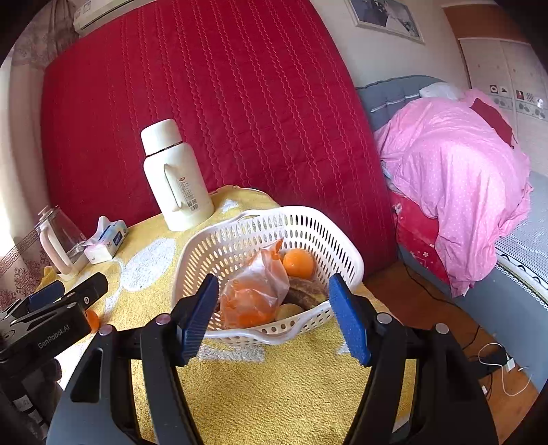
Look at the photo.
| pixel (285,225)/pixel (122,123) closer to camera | pixel (285,225) |
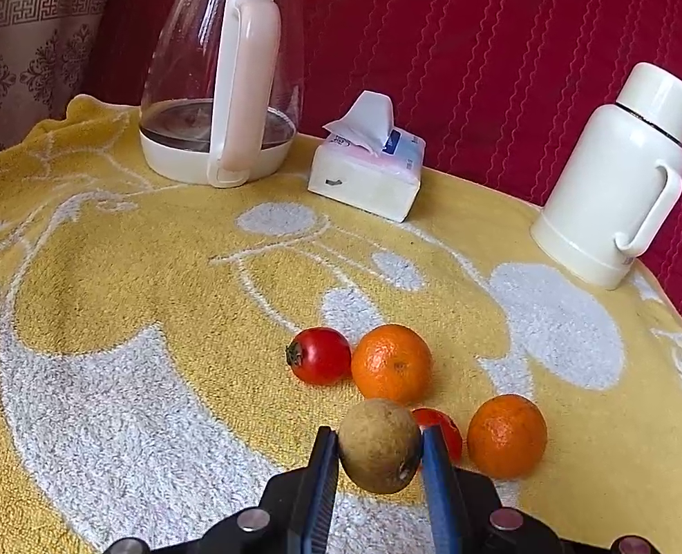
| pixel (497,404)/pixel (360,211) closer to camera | pixel (497,404) |
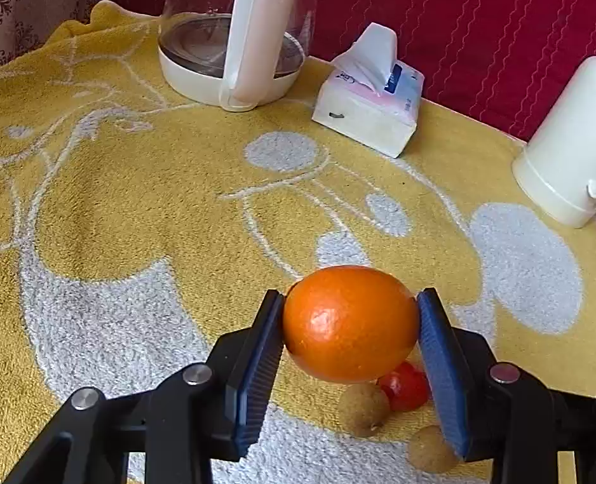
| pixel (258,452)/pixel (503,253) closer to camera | pixel (258,452) |
